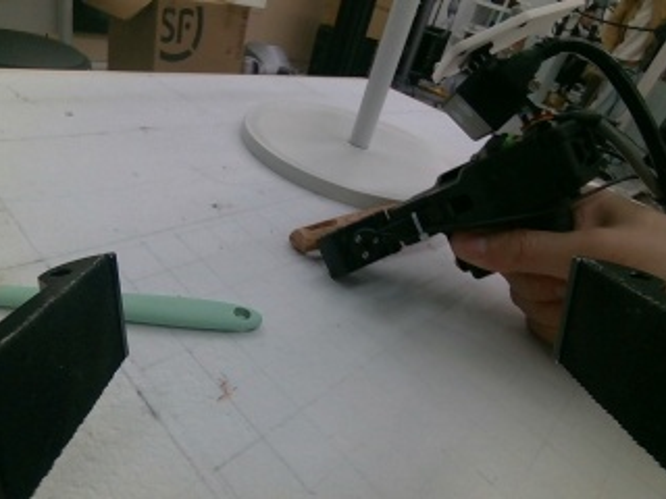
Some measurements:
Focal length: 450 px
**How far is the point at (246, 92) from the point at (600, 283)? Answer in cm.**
approx 46.3 centimeters

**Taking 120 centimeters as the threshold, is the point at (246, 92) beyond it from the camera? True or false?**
False.

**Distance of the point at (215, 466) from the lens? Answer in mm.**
Estimated at 144 millimeters.

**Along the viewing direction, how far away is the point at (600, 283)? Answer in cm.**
Depth: 9.0 centimeters.

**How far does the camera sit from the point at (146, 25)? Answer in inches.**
The point at (146, 25) sits about 61.3 inches away.

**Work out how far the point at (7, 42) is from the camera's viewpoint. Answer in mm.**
That's 1018 millimeters.

